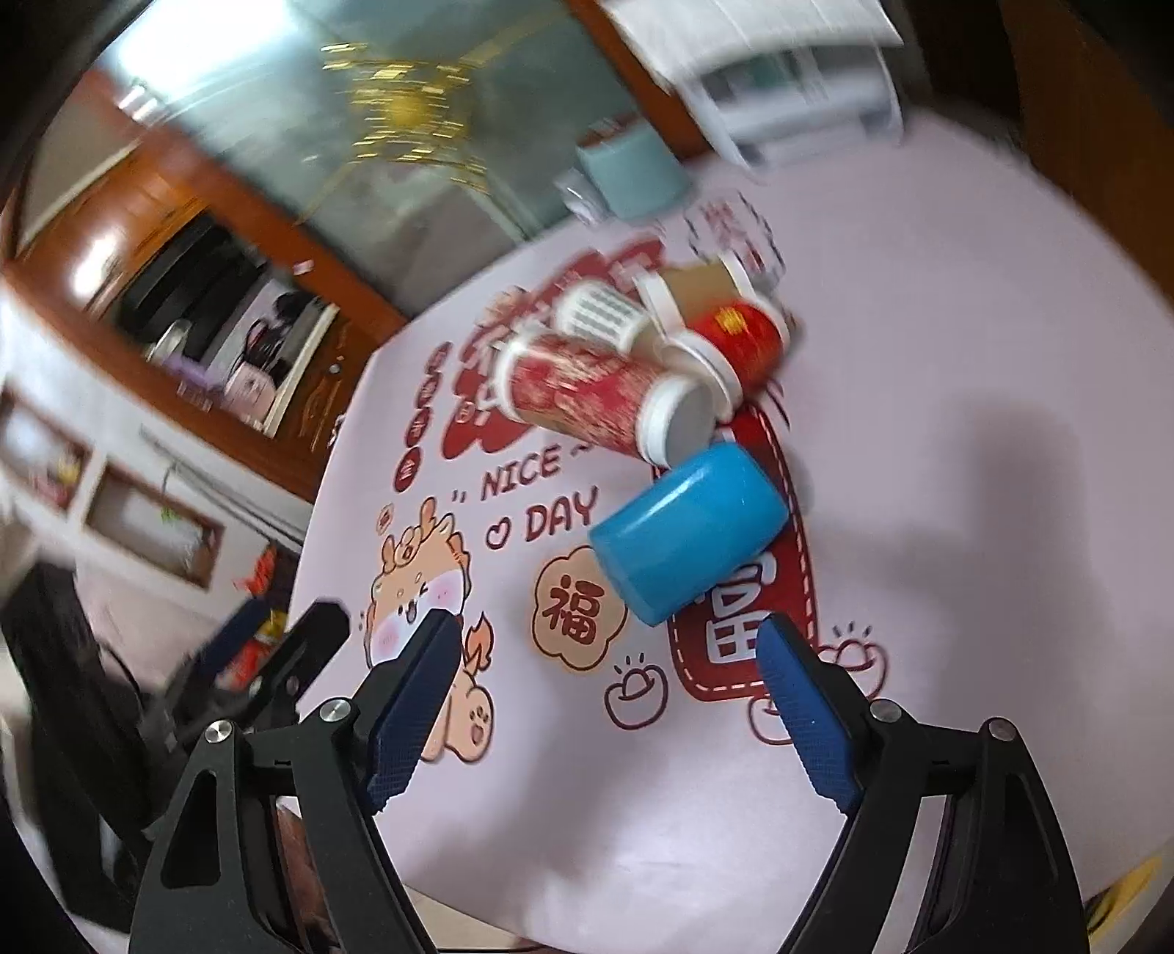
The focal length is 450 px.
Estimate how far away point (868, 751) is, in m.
0.068
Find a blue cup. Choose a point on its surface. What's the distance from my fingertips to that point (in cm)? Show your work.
Where the fingertips would meet: at (610, 627), depth ≈ 12.9 cm
Blue cup: at (690, 533), depth ≈ 23.9 cm
Ahead = object depth - fingertip depth = 23.9 - 12.9 = 11.0 cm
Right of the fingertips ≈ 4.4 cm
Down from the fingertips ≈ -2.1 cm
Total distance = √(ahead² + right² + down²) = √(11.0² + 4.4² + (-2.1)²) = 12.0 cm
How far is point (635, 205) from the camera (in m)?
0.492
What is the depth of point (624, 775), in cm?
24.8
